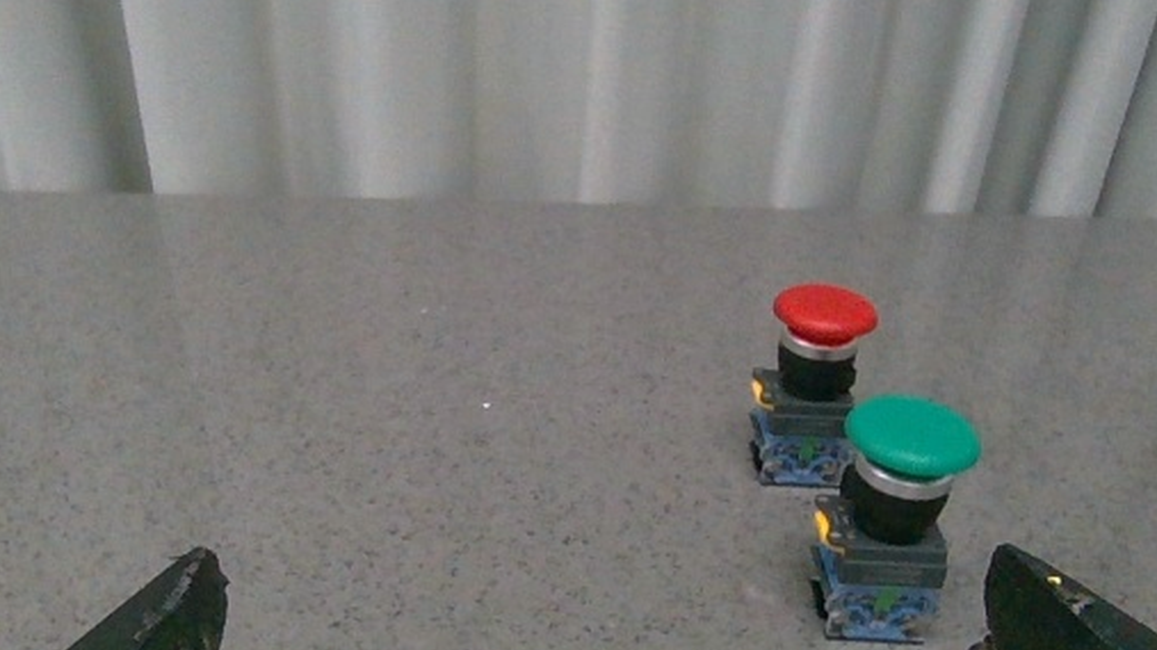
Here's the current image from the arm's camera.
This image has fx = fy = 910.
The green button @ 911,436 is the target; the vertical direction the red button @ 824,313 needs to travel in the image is down.
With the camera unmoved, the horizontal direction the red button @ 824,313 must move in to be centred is left.
